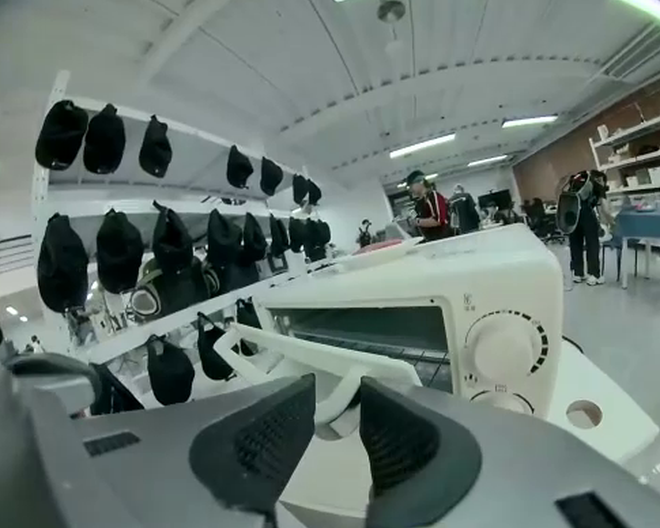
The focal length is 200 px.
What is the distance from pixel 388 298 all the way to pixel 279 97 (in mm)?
2766

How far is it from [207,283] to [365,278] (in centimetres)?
98.2

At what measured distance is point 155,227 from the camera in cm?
62.5

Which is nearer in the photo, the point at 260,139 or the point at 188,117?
the point at 188,117

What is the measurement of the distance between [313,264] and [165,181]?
1276 millimetres

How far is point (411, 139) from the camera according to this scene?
3.76m

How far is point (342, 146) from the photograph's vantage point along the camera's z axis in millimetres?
3581

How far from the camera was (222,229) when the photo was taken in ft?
2.79

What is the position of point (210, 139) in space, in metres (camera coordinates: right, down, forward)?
(-0.646, -0.679, 0.950)

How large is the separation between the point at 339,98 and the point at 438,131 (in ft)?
8.01

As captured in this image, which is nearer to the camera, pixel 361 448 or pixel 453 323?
pixel 453 323

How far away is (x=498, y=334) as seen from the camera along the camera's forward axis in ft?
0.35

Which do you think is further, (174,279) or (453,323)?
(174,279)

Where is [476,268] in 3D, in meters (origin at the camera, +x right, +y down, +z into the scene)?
(0.096, 0.002, 0.117)

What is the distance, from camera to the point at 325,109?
2.47 meters

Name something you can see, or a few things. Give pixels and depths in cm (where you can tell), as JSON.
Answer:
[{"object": "white door handle", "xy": [340, 404]}, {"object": "knobs", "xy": [505, 342], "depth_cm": 10.3}]

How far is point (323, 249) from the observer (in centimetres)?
197.9

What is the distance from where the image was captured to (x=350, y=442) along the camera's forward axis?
0.866 feet
